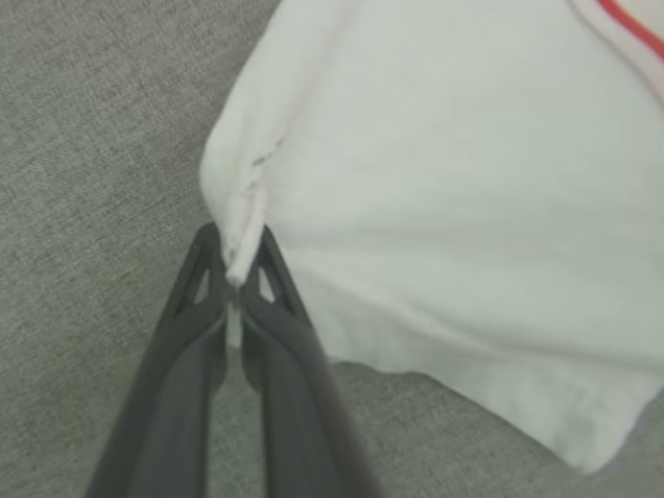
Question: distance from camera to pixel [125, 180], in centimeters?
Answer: Its depth is about 11.8 cm.

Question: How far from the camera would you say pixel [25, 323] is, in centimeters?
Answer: It's about 11.8 cm away.

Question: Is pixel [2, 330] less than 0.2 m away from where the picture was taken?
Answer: Yes.

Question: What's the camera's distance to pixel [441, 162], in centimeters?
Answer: Looks like 12.7 cm.

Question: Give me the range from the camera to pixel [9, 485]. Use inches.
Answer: I'd say 4.8 in.

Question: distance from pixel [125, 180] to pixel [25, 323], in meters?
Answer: Roughly 0.045 m in a straight line.

